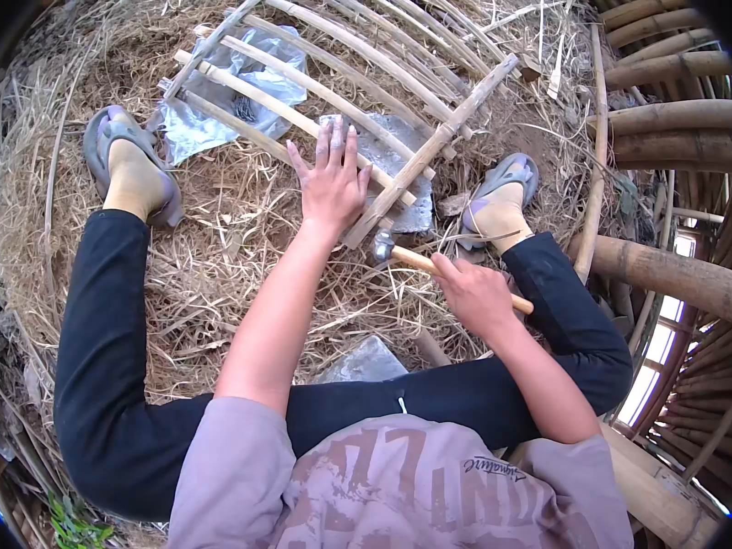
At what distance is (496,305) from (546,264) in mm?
183

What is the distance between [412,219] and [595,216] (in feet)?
1.536

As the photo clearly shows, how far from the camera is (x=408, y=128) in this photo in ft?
1.412

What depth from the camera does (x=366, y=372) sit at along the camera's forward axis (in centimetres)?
51.9

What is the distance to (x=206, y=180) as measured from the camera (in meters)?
0.431

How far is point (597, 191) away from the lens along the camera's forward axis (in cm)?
49.4

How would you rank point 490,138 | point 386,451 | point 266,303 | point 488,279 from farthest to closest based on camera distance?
point 490,138 > point 488,279 > point 266,303 > point 386,451

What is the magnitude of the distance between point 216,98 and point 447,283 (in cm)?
51.0

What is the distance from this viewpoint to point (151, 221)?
1.260ft

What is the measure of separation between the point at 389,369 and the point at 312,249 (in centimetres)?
30.2

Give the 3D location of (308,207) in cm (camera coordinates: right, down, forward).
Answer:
(-8.6, -10.1, 40.7)

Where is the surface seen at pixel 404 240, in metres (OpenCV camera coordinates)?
(0.077, -0.068, 0.556)

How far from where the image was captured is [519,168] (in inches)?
20.56

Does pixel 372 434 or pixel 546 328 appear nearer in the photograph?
pixel 372 434

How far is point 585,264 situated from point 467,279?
0.374 meters

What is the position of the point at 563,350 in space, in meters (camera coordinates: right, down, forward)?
(0.372, 0.140, 0.419)

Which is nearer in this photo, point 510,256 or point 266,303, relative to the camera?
point 266,303

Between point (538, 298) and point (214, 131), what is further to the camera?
point (538, 298)

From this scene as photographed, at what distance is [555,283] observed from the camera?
1.372 ft

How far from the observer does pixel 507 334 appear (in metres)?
0.337

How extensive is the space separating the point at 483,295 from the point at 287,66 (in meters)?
0.462

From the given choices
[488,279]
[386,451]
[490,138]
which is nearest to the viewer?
[386,451]

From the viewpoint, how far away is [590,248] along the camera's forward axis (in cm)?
48.9
